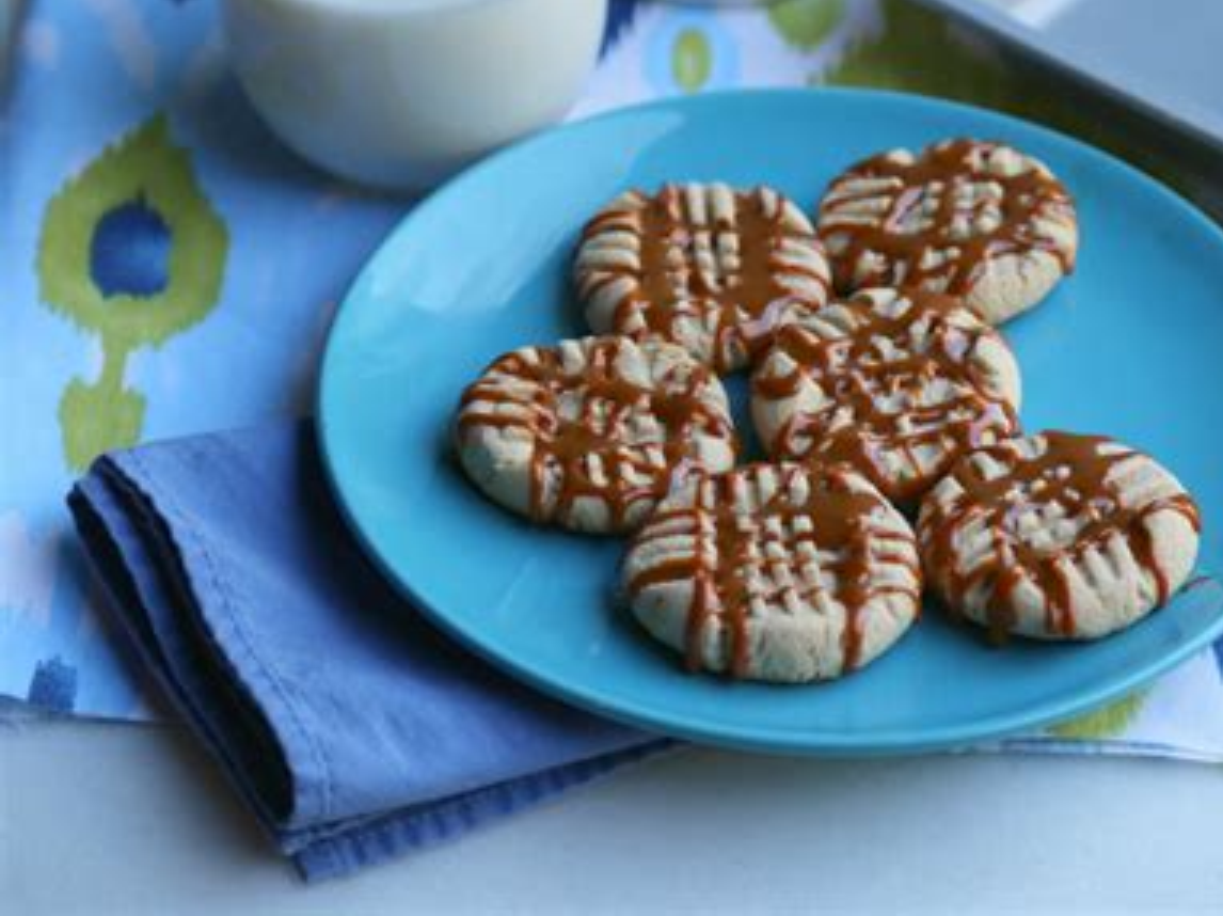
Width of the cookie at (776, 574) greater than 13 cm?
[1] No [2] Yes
1

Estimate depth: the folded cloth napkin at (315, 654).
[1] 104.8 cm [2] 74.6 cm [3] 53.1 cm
2

